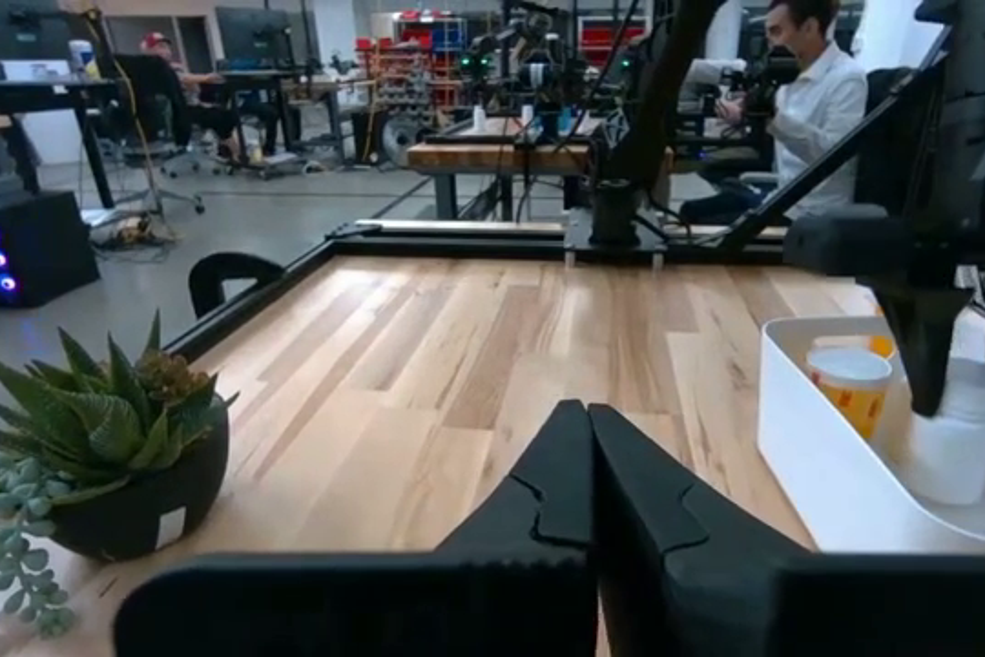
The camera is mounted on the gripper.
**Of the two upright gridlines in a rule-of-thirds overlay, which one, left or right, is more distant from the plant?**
right

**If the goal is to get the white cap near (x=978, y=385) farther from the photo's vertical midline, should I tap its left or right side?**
left

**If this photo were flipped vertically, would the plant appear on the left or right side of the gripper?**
left

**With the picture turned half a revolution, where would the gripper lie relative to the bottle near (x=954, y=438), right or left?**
right

